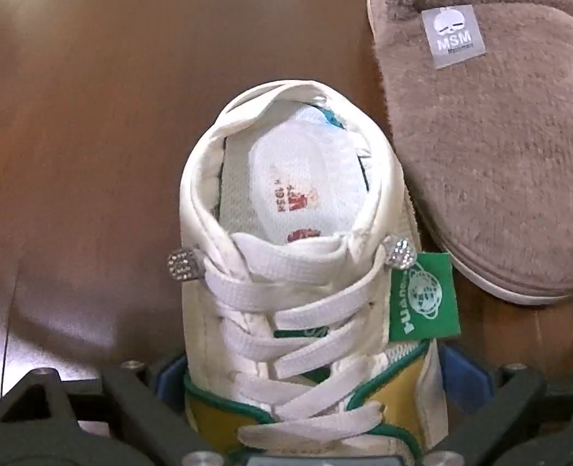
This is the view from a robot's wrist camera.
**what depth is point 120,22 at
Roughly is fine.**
339 mm.

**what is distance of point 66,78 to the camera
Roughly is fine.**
311 mm.

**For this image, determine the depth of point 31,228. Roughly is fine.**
256 mm.

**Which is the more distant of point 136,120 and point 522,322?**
Point 136,120.

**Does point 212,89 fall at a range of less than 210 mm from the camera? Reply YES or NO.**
NO.

